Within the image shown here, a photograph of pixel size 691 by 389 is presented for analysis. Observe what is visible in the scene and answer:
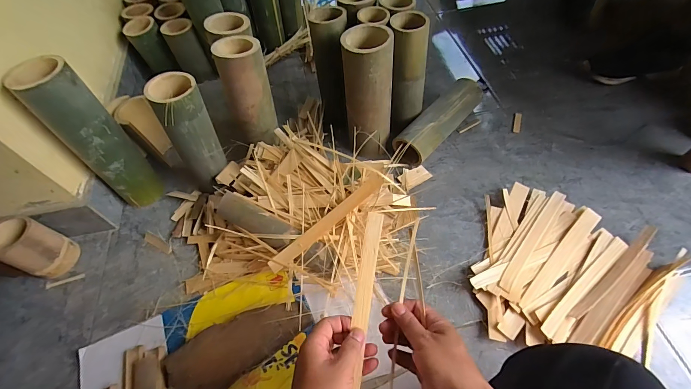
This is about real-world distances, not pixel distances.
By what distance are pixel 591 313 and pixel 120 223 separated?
38.06 inches

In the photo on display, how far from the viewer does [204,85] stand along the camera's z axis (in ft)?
3.227

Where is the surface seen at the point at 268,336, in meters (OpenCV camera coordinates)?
(-0.132, 0.244, 0.569)

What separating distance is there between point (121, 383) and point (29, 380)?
7.27 inches

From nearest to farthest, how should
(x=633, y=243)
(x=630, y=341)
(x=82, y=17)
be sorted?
(x=630, y=341), (x=633, y=243), (x=82, y=17)

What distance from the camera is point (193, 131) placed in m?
0.620

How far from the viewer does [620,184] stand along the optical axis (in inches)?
29.45

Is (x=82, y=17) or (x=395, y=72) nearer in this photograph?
(x=395, y=72)

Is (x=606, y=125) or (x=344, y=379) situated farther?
(x=606, y=125)

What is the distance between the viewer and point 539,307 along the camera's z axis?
594 millimetres

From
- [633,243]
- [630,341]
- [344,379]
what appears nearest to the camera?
[344,379]

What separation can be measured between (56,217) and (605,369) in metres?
0.936

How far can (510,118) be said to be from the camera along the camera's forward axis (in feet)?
2.883

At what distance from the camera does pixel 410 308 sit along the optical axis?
1.403ft

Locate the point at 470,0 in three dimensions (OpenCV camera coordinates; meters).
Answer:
(0.655, -1.011, 1.728)

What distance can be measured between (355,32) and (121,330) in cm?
71.6

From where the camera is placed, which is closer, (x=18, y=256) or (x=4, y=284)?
(x=18, y=256)

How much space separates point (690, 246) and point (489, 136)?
0.445m

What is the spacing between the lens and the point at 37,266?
0.635 metres

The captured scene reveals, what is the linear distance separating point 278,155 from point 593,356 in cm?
60.0

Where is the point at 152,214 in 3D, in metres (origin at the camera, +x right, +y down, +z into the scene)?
(-0.443, 0.045, 0.761)

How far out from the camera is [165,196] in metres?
0.776

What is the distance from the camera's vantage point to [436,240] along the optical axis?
0.681 metres
